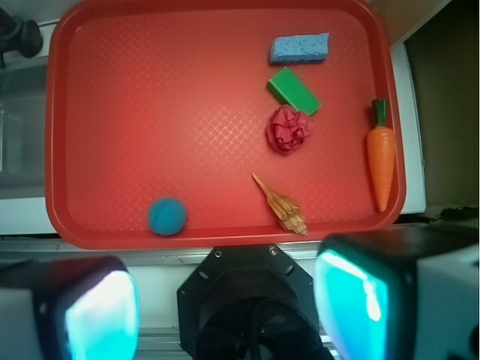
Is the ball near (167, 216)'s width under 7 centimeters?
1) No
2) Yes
2
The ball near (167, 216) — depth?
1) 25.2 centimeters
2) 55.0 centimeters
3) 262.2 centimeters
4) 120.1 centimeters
1
